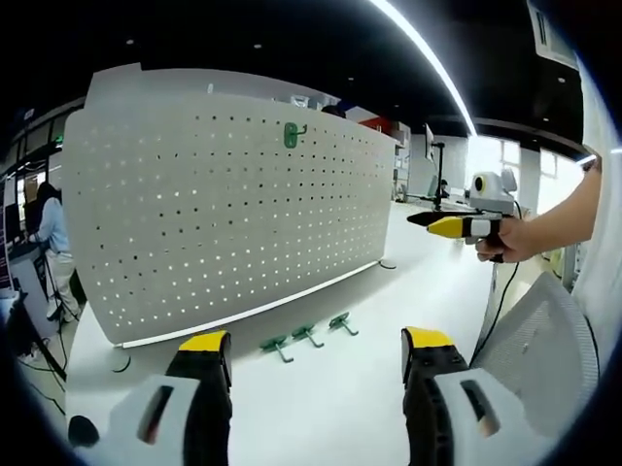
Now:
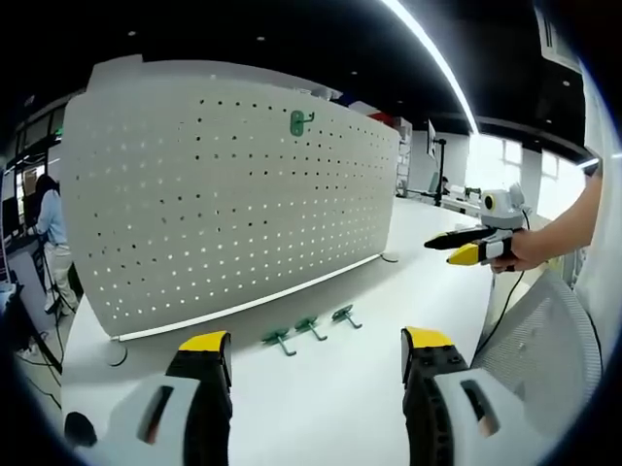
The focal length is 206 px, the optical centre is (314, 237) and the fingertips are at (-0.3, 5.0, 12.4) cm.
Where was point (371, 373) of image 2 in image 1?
[367, 378]
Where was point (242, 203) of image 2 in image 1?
[239, 215]
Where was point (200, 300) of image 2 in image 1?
[200, 309]
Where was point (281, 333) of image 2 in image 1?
[278, 340]
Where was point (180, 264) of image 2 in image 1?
[180, 275]
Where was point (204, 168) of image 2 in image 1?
[201, 182]
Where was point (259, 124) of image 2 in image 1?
[253, 138]
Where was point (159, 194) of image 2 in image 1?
[159, 208]
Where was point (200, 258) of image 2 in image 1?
[199, 269]
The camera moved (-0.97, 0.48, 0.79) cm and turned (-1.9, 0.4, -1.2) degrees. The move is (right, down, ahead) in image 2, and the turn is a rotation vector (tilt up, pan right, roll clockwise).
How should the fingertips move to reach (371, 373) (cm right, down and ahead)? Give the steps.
In image 1: (367, 378)
Lens distortion: too large to triangulate
Depth by eye ~ 22.7 cm
Right of the camera ~ 7.8 cm
Down from the camera ~ 18.4 cm
Offset = (right, down, depth) - fingertips = (7.8, 18.4, 22.7) - (-0.3, 5.0, 12.4) = (8.1, 13.4, 10.3) cm
Between the fingers? no
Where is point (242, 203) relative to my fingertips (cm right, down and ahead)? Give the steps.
In image 1: (239, 215)
Lens distortion: small
Corrected for the turn = (239, 215) rotated by (1.9, -0.4, 1.2) degrees = (238, 206)
Disparity in x = 238 - 242 = -4 px, too small to triangulate
Depth by eye ~ 28.5 cm
Right of the camera ~ -10.5 cm
Down from the camera ~ -5.0 cm
Offset = (right, down, depth) - fingertips = (-10.5, -5.0, 28.5) - (-0.3, 5.0, 12.4) = (-10.2, -10.0, 16.1) cm
Between the fingers? no
